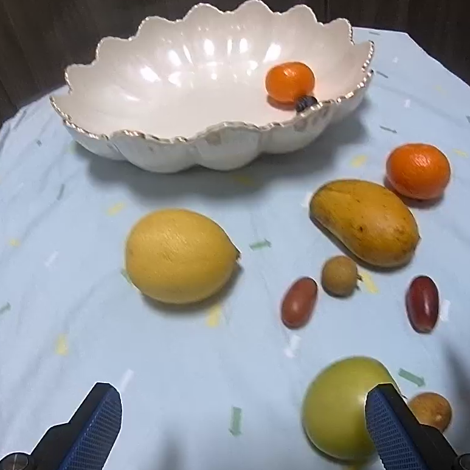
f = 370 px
Q: If you slide a sheet of paper down over the printed photo from its top edge, which of the green apple or the longan gets hidden first?
A: The longan
Q: Which edge of the image, right or left, should be trimmed inward to remove the small orange at [290, 81] while keeping the lemon?
A: Right
Q: Photographed from the same distance, which would take up fewer pixels in the image, the longan or the lemon?
A: The longan
Q: Moving sideways, through which edge could the small brown fruit at [431, 410] leave the frame only after the longer trip: left or right?
A: Left
Q: With one ping from a sonar on the camera, would it pick up the echo off the lemon before the one off the small orange at [290, 81]?
A: Yes
